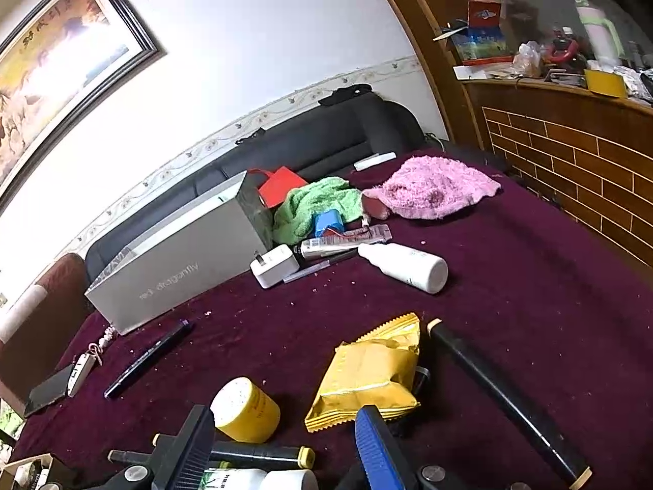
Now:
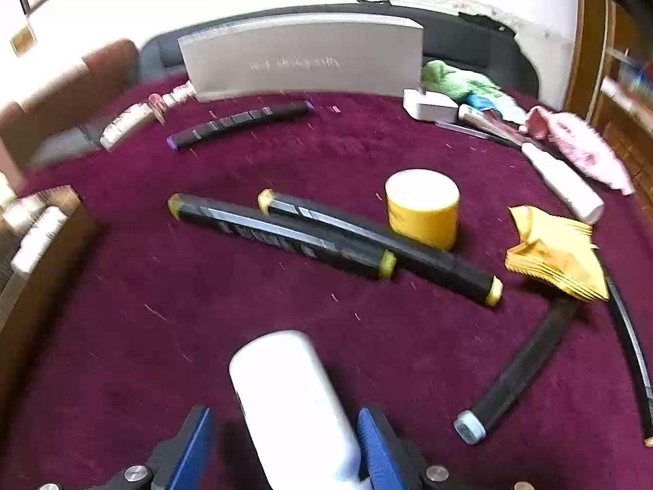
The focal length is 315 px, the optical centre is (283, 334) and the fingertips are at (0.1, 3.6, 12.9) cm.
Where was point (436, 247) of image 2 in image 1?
[257, 442]
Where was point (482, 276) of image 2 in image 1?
[292, 450]
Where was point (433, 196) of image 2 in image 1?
[235, 405]
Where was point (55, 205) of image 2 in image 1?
[46, 467]
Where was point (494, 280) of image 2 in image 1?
[301, 449]
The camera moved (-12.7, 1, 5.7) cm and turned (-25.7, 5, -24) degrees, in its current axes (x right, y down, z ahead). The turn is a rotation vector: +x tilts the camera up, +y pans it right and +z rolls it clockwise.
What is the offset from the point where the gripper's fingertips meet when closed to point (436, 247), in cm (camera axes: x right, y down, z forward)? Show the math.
In image 1: (257, 442)
Lens distortion: too large to triangulate
Depth by eye: about 15.0 cm
Right of the camera: about 8.3 cm
Down from the camera: about -4.7 cm
From the fingertips = (right, down, depth) - fingertips = (8.3, -4.7, 15.0) - (0.1, 3.6, 12.9) = (8.2, -8.3, 2.1) cm
Would closing now pinch that exact spot? no
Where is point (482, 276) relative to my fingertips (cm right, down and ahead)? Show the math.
In image 1: (292, 450)
Lens distortion: too large to triangulate
Depth by eye: about 13.7 cm
Right of the camera: about 10.3 cm
Down from the camera: about -3.0 cm
From the fingertips = (right, down, depth) - fingertips = (10.3, -3.0, 13.7) - (0.1, 3.6, 12.9) = (10.2, -6.6, 0.8) cm
Would closing now pinch that exact spot? no
